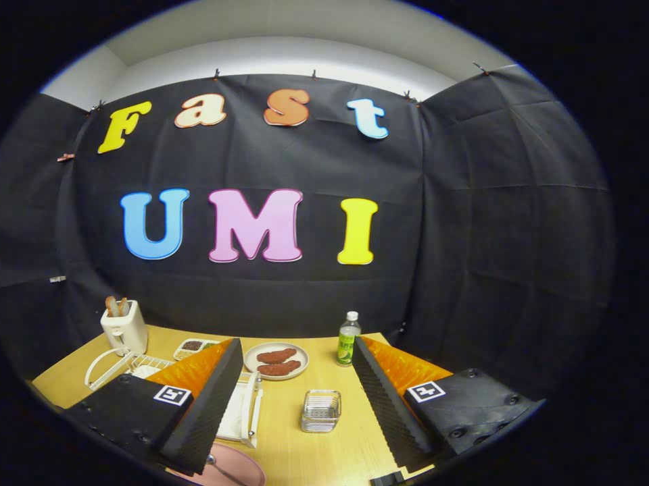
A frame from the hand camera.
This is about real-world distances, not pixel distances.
Query: what is distance between pixel <257, 243> and pixel <230, 289>
A rough figure will do. Reply in plain English.
Result: Roughly 225 mm.
Query: the depth at pixel <216, 197>? A rough figure will do. Reply in plain English.
Result: It's roughly 724 mm from the lens.
Query: At what distance from the camera does pixel <230, 198> appear? A rough figure will do. Reply in plain English.
Result: Depth: 739 mm.
Query: Please estimate how far pixel <341, 210> lies from pixel <230, 198>. A rough figure will do. Reply in plain English.
Result: It's about 424 mm.
Query: What's the range from the camera to pixel <309, 343>? A rough figure will do. Reply in plain English.
Result: Estimated at 725 mm.
Query: Can you measure pixel <216, 197> to pixel <309, 343>? A rough figure will do. Reply in plain English.
Result: That's roughly 705 mm.
